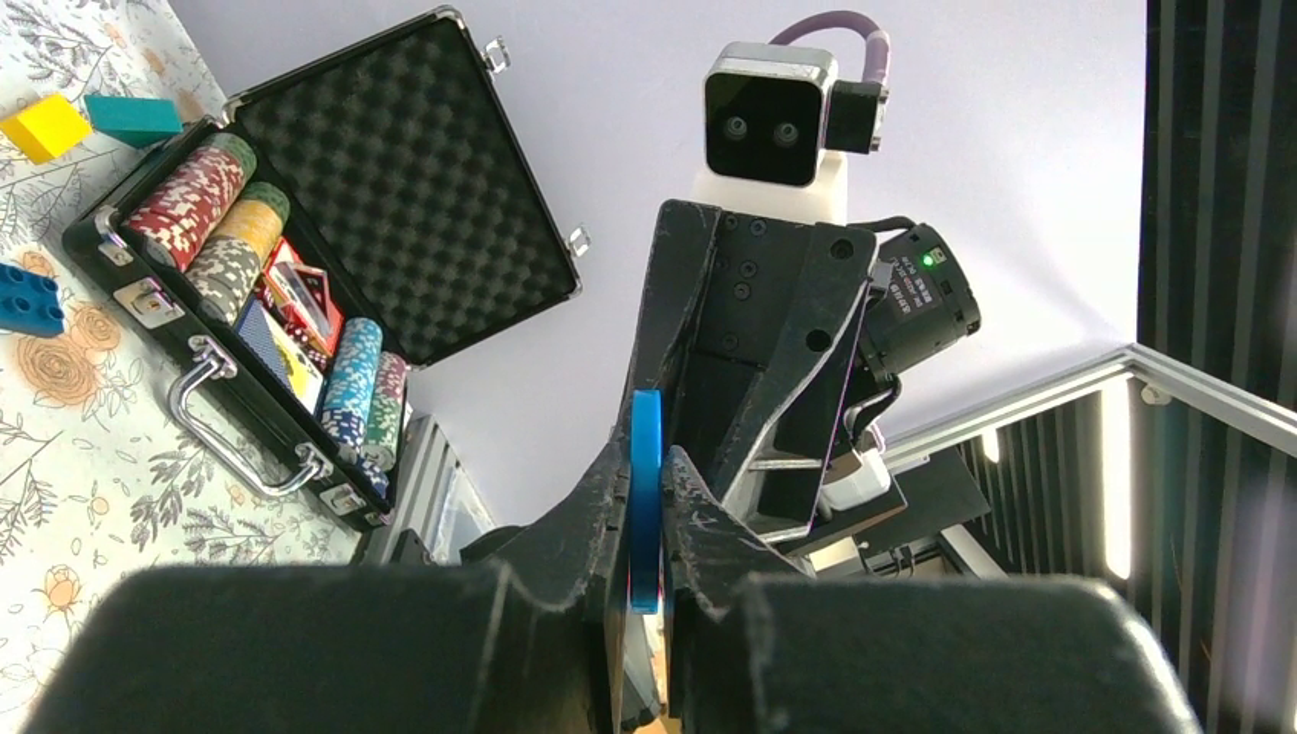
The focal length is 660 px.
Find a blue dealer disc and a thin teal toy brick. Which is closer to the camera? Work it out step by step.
Blue dealer disc: pixel (646, 401), depth ~ 14.0 cm
Thin teal toy brick: pixel (34, 320), depth ~ 32.6 cm
Depths: 14.0 < 32.6
Closer: blue dealer disc
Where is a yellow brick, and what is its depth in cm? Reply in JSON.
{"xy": [46, 129], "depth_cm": 37.7}
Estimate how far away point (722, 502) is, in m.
0.17
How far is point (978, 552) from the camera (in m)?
3.52
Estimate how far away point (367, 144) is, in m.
0.57
